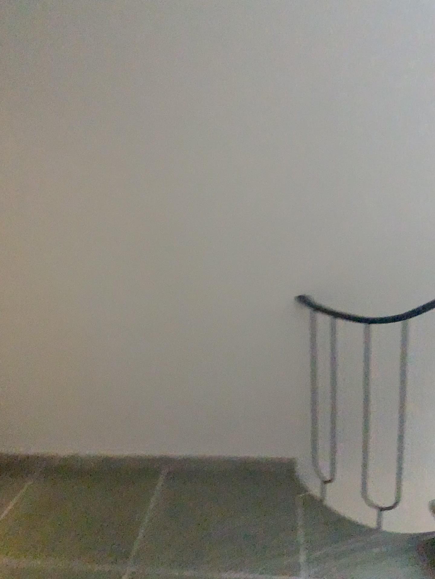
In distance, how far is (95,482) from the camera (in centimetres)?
242

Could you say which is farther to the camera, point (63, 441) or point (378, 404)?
point (63, 441)

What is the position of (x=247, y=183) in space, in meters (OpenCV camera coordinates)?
(0.14, -0.46, 2.21)

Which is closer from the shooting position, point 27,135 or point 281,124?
point 281,124

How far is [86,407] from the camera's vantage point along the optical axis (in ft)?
8.40

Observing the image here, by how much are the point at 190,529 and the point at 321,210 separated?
4.94ft

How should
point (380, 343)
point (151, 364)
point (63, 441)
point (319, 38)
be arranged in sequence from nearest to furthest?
point (319, 38) → point (380, 343) → point (151, 364) → point (63, 441)

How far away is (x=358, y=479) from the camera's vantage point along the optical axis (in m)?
2.45

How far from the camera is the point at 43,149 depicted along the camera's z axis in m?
2.29

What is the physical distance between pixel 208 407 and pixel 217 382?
147 millimetres

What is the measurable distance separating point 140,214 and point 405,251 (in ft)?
4.06

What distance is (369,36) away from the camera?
2016 mm

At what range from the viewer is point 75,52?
2.18 metres

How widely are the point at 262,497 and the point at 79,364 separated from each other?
1.13 metres

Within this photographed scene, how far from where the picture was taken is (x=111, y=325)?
2.44m

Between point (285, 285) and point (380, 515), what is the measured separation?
1307 mm

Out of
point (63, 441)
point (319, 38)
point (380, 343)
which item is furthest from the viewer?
point (63, 441)

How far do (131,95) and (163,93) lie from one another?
15 centimetres

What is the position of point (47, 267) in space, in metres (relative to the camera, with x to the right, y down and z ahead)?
(-0.85, -0.08, 2.42)

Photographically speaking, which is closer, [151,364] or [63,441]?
[151,364]

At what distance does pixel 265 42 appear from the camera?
2.07 m

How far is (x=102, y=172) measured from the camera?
2.28 metres

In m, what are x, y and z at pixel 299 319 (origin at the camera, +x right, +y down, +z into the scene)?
(0.40, 0.17, 2.31)
